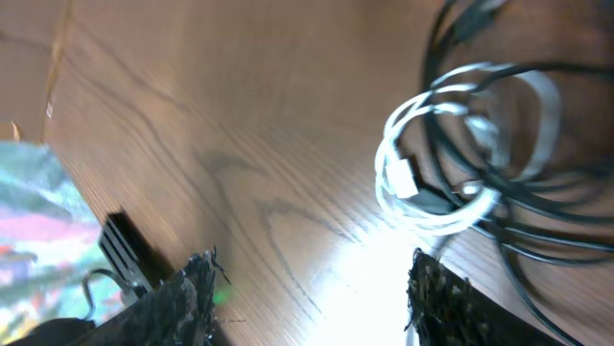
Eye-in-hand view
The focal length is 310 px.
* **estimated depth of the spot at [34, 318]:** 91 centimeters
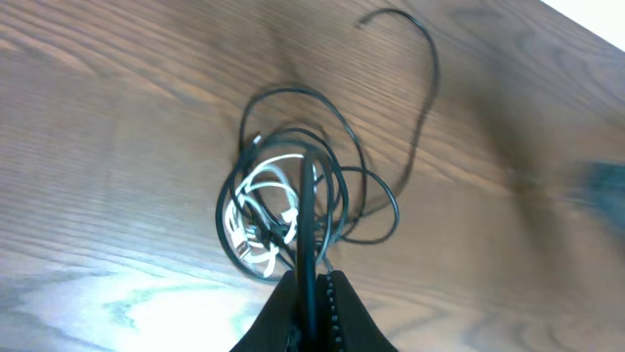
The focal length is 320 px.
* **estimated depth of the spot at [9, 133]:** 28 centimeters
